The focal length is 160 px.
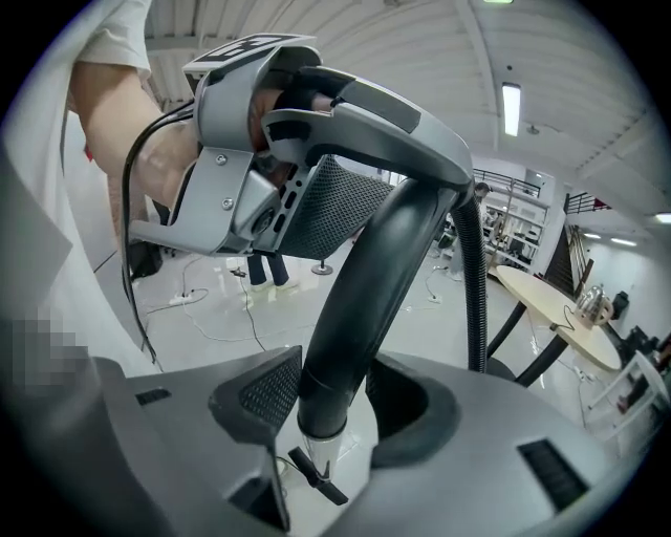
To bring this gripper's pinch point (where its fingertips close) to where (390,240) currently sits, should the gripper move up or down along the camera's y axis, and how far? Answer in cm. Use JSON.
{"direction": "up", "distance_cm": 7.4}

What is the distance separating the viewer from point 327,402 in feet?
0.335

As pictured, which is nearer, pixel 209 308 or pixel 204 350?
pixel 204 350

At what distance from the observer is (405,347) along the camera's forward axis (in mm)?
1075

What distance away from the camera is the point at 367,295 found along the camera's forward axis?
95mm

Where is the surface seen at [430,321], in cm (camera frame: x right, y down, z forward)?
(93.4, 43.6, 135.2)

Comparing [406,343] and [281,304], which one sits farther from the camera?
[281,304]

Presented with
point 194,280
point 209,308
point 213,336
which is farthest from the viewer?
point 194,280

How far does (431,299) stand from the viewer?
169.0cm

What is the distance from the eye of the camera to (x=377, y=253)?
9.4 centimetres

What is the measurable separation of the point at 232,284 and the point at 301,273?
0.796 metres

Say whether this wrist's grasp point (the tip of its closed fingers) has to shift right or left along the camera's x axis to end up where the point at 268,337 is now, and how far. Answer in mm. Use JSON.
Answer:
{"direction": "left", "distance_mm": 442}

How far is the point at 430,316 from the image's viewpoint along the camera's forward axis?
4.660ft

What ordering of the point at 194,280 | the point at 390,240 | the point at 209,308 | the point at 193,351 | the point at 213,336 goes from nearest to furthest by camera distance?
the point at 390,240, the point at 193,351, the point at 213,336, the point at 209,308, the point at 194,280

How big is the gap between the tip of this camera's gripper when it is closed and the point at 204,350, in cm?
121.8

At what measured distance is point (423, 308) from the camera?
151.6 cm

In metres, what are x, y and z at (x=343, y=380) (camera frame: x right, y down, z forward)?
(0.008, 0.073, 0.100)

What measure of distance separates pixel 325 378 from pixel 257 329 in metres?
1.184

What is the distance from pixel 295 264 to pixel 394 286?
208.5 centimetres

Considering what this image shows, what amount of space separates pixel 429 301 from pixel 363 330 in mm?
1903

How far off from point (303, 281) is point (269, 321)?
654 millimetres

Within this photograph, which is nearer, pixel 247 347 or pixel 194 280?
pixel 247 347

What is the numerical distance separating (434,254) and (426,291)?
1.907 m

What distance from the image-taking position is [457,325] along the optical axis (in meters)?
1.309

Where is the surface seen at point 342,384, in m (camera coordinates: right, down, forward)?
(0.007, 0.077, 0.100)

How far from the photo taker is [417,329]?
4.084 feet

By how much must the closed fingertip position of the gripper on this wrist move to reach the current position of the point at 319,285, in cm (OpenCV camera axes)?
(-13.2, 5.7, 159.7)
